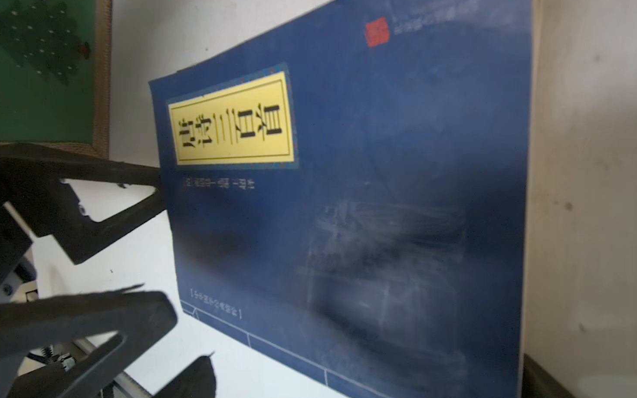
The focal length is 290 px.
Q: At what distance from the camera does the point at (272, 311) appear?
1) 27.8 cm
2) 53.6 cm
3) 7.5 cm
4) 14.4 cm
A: 4
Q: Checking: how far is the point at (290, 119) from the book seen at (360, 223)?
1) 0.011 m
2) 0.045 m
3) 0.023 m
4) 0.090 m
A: 2
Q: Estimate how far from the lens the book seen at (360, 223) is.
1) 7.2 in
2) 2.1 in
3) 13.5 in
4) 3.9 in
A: 4
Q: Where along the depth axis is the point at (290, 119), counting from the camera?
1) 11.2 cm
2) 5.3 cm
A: 1
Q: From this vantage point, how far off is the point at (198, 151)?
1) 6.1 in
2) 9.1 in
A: 1
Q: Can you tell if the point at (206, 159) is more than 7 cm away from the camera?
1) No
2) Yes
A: 2
